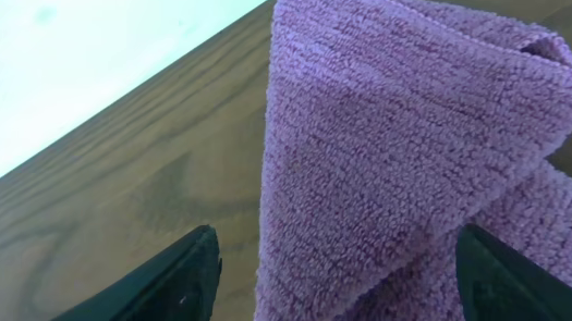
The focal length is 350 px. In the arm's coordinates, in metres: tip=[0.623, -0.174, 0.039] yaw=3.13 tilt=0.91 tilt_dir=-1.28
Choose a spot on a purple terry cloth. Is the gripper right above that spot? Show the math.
Purple terry cloth: pixel (430, 94)
Spot straight below the gripper: (348, 256)
Offset right in the image ≈ 0.030 m
Offset up in the image ≈ 0.048 m
Image right, in the arm's axes = (cos(yaw), sin(yaw)) = (cos(3.13), sin(3.13)) = (-1.000, 0.012)
Image up, in the arm's axes = (-sin(yaw), cos(yaw)) = (-0.012, -1.000)
Move = offset right · image right + offset up · image up = 0.030 · (-1.000, 0.012) + 0.048 · (-0.012, -1.000) = (-0.031, -0.048) m
Goal = tip + move = (0.623, -0.174) + (-0.031, -0.048) = (0.592, -0.222) m
Distance to move = √((-0.031)² + (-0.048)²) = 0.057 m
Lined up (within 0.02 m)? 0.057 ≥ 0.02, so no
